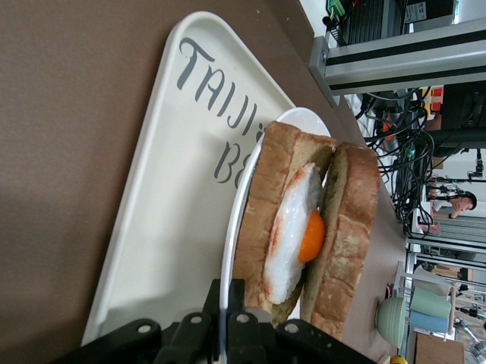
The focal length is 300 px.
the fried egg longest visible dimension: 0.087 metres
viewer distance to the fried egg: 0.169 metres
